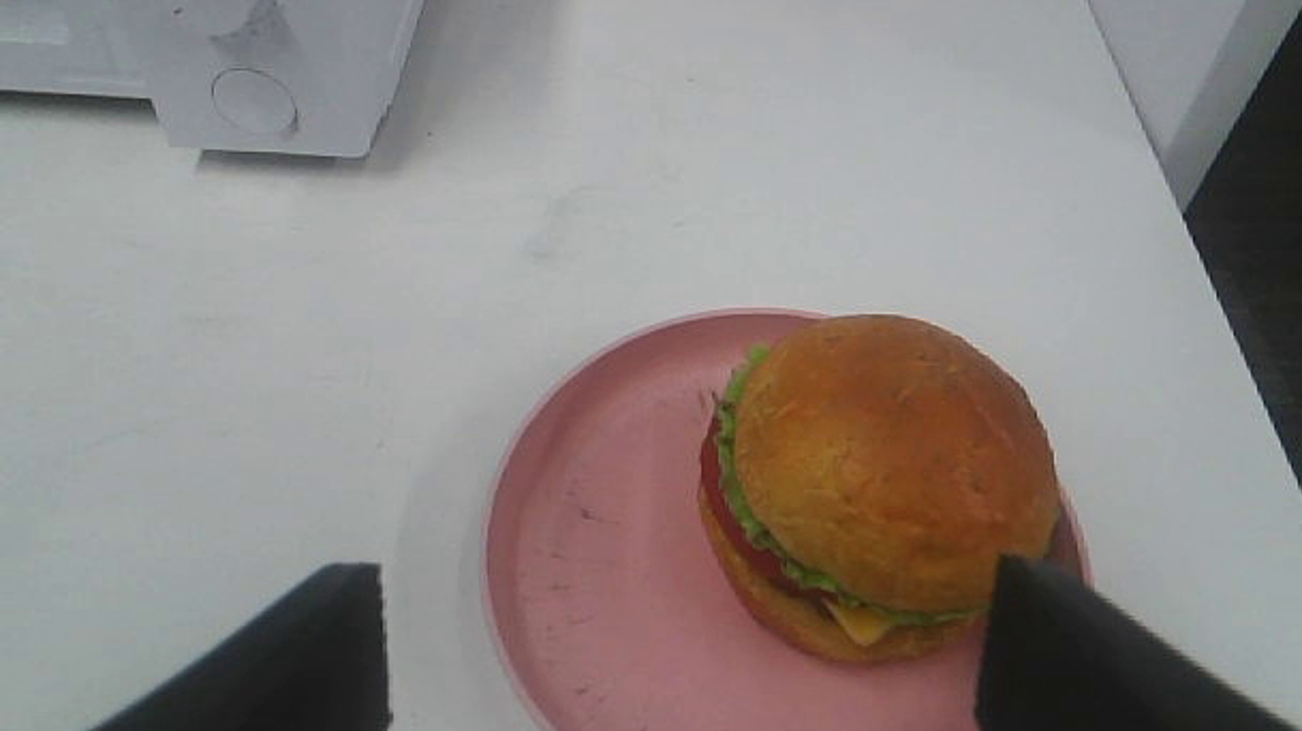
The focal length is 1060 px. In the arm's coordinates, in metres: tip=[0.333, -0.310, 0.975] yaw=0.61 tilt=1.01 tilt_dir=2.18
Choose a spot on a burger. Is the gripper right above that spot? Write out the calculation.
Burger: pixel (881, 479)
Going straight down, the gripper lands: below the picture
Gap right in the picture: about 0.062 m
Gap up in the picture: about 0.112 m
Picture right, in the arm's axes = (cos(yaw), sin(yaw)) = (cos(0.61), sin(0.61)) = (0.820, 0.573)
Picture up, in the arm's axes = (-sin(yaw), cos(yaw)) = (-0.573, 0.820)
Move = gap right * picture right + gap up * picture up = 0.062 * (0.820, 0.573) + 0.112 * (-0.573, 0.820) = (-0.013, 0.127) m
Target = tip + move = (0.333, -0.310) + (-0.013, 0.127) = (0.320, -0.183) m
Distance to move = sqrt((-0.013)^2 + 0.127^2) = 0.128 m
Lined up (within 0.02 m)? 0.128 >= 0.02, so no
